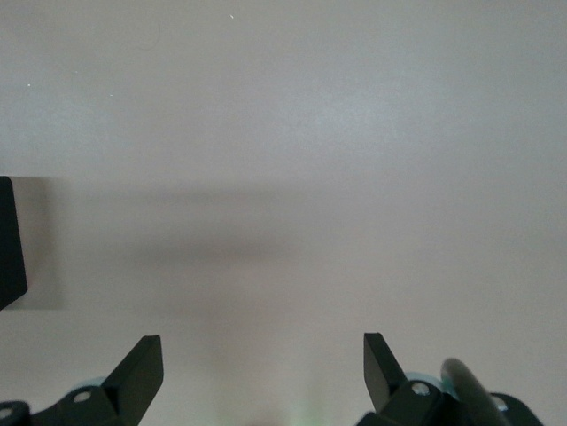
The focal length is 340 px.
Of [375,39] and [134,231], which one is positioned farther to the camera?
[134,231]

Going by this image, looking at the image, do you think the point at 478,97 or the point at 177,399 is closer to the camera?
the point at 478,97

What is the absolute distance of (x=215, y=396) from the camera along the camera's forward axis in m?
0.680

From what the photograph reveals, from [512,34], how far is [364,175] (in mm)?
315

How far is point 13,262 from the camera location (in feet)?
1.972

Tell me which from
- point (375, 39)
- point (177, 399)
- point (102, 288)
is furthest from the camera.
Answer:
point (177, 399)

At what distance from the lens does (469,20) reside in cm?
53.4

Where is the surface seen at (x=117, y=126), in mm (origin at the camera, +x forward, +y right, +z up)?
(581, -287, 150)

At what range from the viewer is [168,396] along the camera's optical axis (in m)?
0.683

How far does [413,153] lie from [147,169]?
0.456 m

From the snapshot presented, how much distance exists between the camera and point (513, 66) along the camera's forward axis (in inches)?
21.45

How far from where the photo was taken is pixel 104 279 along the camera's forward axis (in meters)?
0.637

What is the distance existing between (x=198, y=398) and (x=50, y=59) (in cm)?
67.0

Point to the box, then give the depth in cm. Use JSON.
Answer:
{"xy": [9, 240], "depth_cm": 59.1}

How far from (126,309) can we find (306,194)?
405mm

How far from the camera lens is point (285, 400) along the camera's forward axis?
2.222ft

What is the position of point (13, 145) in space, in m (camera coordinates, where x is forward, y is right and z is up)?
(0.592, -0.474, 0.119)

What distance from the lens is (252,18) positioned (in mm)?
542
